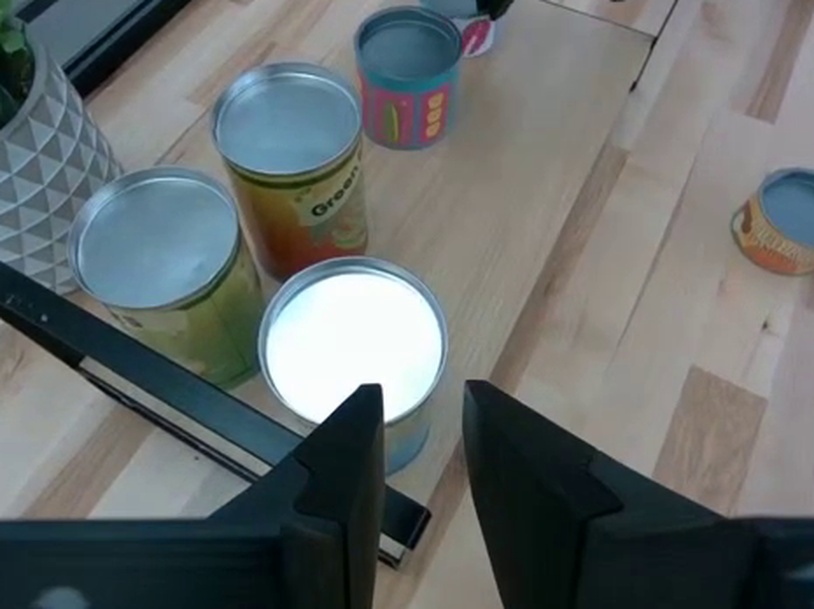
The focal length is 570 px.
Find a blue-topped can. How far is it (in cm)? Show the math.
Pixel: (408, 39)
Endpoints: (359, 77), (457, 77)
Span in the image = 457 - 359 = 98 px
Actual span ~ 5.8 cm
Distance from the camera = focal length * actual span / span in the image = 570 * 5.8 / 98 = 33.7 cm
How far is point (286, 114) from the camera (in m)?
0.26
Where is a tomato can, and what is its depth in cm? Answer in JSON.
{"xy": [797, 224], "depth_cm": 36.2}
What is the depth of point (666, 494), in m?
0.06
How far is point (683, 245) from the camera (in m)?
0.39
